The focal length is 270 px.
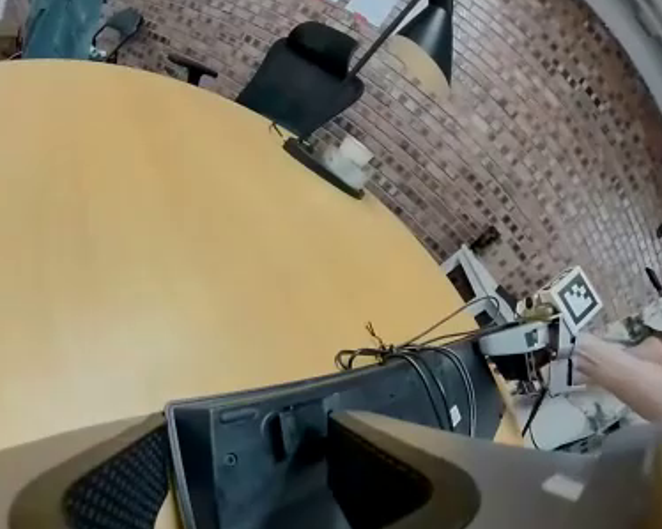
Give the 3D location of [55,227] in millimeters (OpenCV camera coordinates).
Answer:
(-155, -26, 101)

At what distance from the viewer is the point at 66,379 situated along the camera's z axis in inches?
2.65

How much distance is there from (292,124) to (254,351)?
115.5 centimetres

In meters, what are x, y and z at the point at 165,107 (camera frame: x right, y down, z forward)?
(-0.227, -0.244, 0.317)

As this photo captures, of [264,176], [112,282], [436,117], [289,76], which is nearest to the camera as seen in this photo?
[112,282]

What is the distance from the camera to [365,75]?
1382 millimetres

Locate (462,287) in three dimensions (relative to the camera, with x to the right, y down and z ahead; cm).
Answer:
(84.7, 13.5, 173.4)

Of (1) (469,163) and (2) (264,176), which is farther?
(1) (469,163)

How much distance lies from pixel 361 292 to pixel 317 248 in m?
0.068

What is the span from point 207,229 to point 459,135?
1.646m

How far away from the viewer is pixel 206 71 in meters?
0.914

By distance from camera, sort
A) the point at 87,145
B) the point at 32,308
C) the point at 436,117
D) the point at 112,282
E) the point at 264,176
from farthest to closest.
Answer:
1. the point at 436,117
2. the point at 264,176
3. the point at 87,145
4. the point at 112,282
5. the point at 32,308

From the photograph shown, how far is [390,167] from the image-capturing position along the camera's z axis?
1585 millimetres

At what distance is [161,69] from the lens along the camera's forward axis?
1437 millimetres

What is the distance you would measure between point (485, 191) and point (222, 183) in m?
1.677

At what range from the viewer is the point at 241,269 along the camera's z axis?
0.625 ft

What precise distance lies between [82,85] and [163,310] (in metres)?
0.370

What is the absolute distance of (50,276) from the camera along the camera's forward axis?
0.279 ft

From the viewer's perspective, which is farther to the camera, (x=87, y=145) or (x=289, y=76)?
(x=289, y=76)

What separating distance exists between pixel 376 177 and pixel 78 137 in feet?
5.223

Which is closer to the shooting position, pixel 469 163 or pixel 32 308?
pixel 32 308

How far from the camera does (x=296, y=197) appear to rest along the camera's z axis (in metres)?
0.363

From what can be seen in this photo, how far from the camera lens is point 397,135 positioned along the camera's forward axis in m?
1.503
